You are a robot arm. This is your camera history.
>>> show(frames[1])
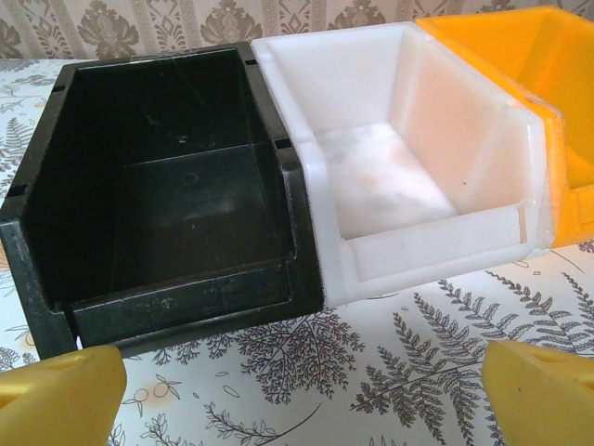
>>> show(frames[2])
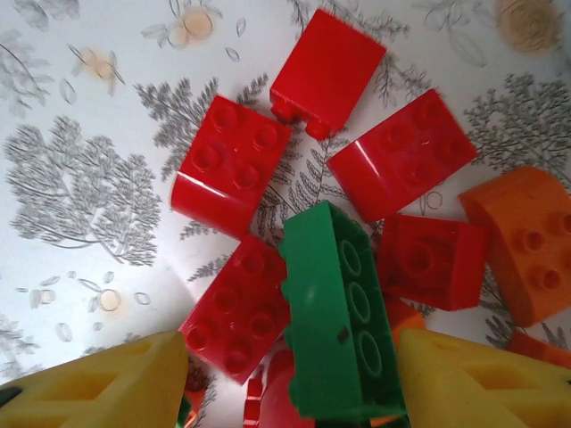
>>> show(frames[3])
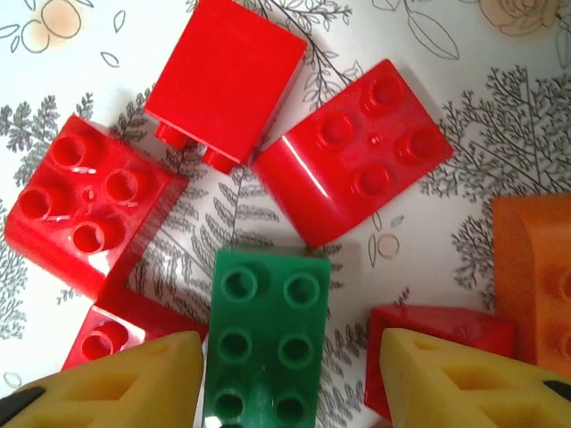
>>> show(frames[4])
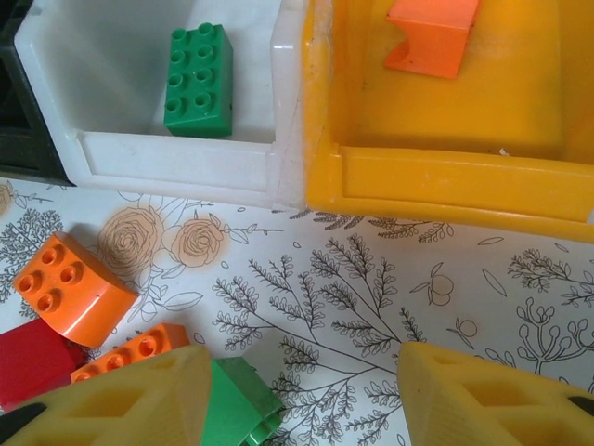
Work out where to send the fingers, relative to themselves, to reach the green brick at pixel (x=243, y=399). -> Left: 21 mm, down: 41 mm, forward: 21 mm.
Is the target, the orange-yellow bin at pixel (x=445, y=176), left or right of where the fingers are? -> Right.
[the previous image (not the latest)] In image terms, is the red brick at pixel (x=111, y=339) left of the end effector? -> Yes.
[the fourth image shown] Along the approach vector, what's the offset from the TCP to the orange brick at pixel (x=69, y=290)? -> Approximately 74 mm.
